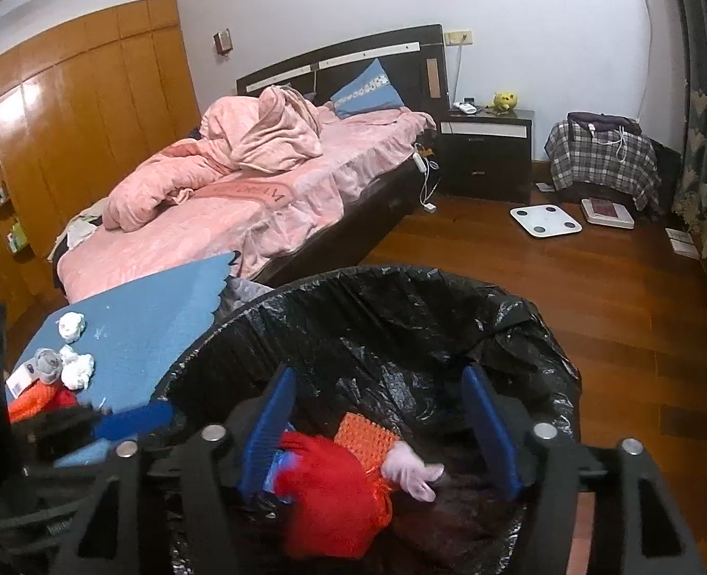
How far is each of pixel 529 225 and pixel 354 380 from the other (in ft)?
4.210

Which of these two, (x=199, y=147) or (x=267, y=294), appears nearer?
(x=267, y=294)

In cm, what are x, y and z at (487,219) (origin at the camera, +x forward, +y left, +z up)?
(142.5, -64.5, 32.9)

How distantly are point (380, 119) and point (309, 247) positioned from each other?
96.2 cm

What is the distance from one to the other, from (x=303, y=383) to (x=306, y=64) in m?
2.465

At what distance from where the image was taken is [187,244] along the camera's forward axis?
2.454ft

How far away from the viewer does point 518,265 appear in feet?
3.649

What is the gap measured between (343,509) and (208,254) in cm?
71.0

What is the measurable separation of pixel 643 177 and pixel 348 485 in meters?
1.833

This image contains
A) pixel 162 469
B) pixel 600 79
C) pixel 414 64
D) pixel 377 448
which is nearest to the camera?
pixel 162 469

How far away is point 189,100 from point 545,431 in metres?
4.020

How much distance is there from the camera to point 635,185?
1.103 meters

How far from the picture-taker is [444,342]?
0.310 meters

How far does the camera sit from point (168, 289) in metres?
0.450

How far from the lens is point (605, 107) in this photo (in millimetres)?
1134

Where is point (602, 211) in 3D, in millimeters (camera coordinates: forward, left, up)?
(1208, -1229, 381)

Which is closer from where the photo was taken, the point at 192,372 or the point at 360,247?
the point at 192,372

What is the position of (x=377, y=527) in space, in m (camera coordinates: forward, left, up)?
(0.236, -0.017, -0.224)

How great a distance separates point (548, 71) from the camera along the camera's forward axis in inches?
48.26

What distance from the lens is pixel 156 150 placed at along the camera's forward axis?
2734mm

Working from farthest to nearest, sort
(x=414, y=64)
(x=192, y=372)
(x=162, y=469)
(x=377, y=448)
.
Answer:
(x=414, y=64), (x=377, y=448), (x=192, y=372), (x=162, y=469)

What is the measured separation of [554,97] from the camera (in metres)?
1.301

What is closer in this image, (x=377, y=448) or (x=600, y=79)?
(x=377, y=448)
